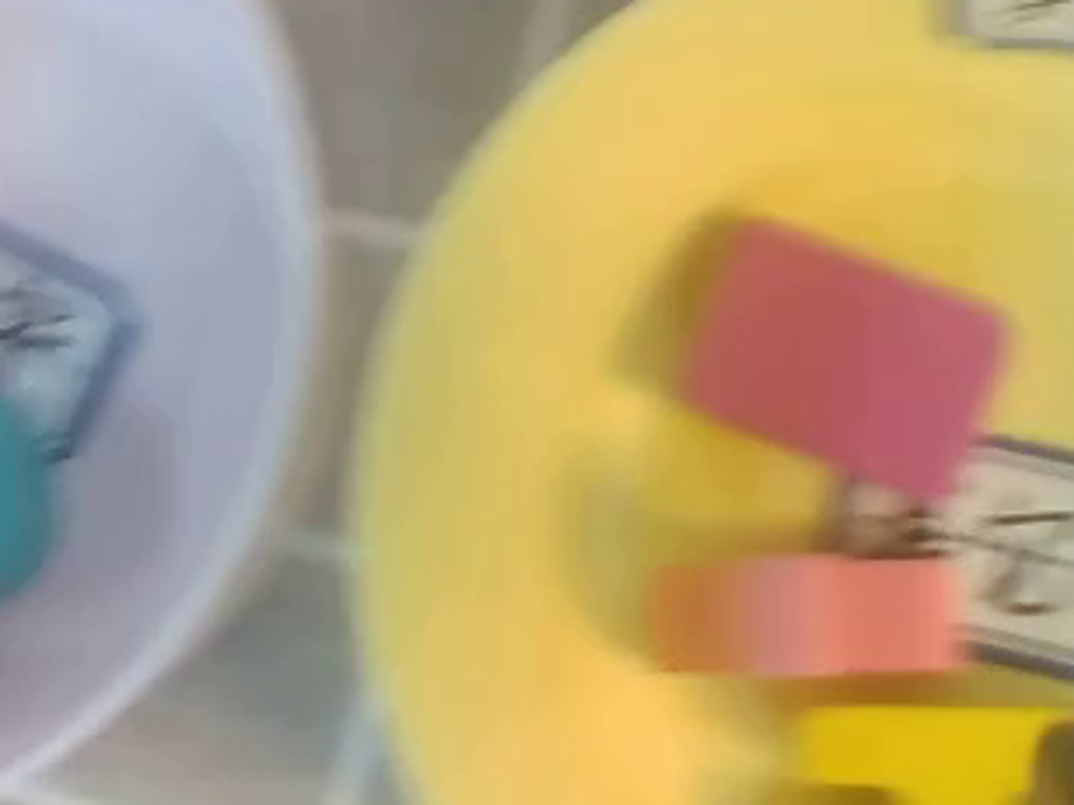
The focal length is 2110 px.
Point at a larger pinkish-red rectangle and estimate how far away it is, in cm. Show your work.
Pixel: (841, 358)
Endpoints: (701, 305), (978, 412)
Span in pixels = sqrt((978 - 701)**2 + (412 - 305)**2) = 297 px
True span ~ 3.3 cm
Depth = focal length * true span / span in pixels = 2110 * 3.3 / 297 = 23.4 cm
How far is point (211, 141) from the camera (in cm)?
25.7
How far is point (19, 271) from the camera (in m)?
0.262
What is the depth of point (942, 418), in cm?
22.7
